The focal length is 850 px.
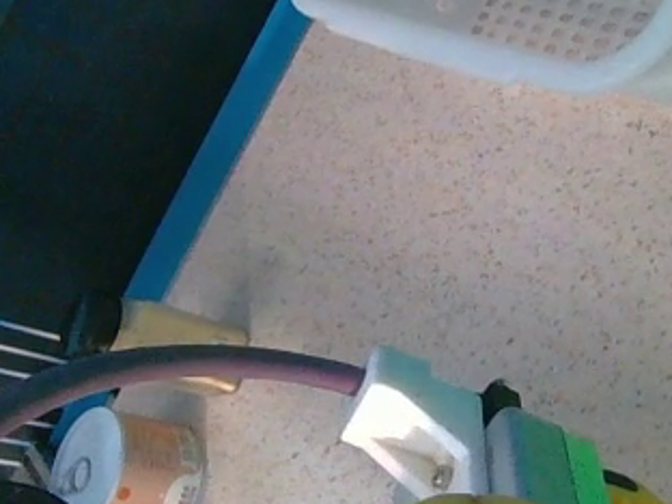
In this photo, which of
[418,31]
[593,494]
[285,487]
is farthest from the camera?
[285,487]

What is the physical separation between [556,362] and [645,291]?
54mm

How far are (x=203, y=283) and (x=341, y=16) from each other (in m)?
0.268

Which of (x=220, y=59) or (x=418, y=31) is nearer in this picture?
(x=418, y=31)

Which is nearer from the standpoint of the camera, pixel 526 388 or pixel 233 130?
pixel 526 388

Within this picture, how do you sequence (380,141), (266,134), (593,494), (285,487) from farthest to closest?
(266,134) → (380,141) → (285,487) → (593,494)

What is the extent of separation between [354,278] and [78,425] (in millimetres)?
199

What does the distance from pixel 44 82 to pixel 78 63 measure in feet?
0.092

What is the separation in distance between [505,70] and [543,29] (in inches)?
5.74

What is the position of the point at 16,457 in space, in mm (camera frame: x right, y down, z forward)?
(-252, 164, 724)

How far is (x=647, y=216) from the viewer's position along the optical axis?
38.0 cm

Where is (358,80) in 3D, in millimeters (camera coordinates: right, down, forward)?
(16, -117, 577)

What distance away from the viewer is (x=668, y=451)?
0.338m

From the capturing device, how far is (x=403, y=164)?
0.516 m

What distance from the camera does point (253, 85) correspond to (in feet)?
2.264

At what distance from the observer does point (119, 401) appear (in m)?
0.658

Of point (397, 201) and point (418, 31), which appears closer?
point (418, 31)

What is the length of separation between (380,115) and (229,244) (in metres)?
0.152

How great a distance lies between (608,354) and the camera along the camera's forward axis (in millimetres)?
373

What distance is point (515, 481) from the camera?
166 mm

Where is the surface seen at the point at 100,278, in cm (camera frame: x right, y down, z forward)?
(-18.7, 2.1, 71.6)

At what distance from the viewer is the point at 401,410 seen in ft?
0.617

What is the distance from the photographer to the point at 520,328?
1.358 ft
